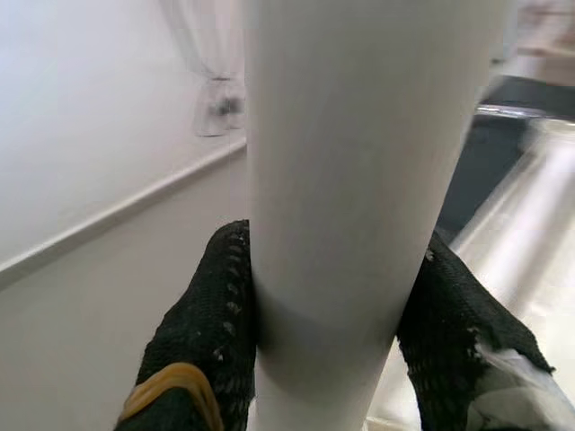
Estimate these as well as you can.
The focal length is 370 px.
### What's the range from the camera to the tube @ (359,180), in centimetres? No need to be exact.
5 cm.

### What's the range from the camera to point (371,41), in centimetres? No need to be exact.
5 cm.

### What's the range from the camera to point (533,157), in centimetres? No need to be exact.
45 cm.

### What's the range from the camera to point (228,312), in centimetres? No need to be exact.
6 cm.

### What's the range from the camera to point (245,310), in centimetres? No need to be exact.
7 cm.

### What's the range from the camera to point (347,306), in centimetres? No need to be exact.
6 cm.

